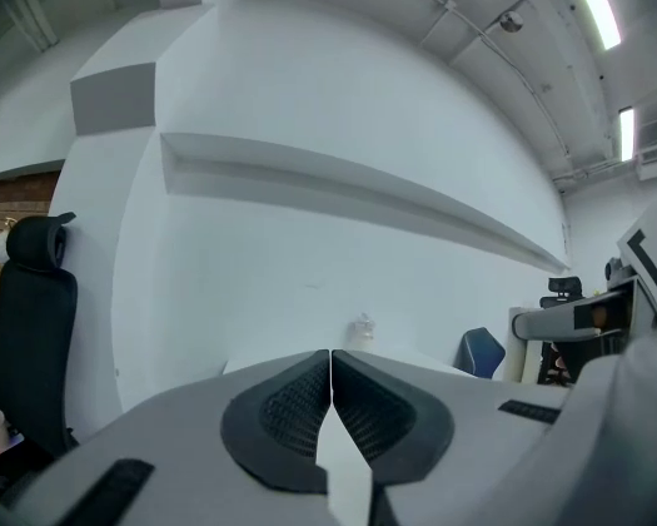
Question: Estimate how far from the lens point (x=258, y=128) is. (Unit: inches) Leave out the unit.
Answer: 19.2

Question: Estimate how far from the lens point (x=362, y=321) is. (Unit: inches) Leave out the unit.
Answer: 26.6

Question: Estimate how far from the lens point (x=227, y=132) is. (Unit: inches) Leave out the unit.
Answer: 18.0

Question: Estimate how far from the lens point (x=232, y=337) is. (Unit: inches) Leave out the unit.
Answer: 22.3

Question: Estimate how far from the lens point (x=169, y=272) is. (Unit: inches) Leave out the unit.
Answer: 20.4

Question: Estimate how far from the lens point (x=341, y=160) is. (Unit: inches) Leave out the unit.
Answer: 22.9

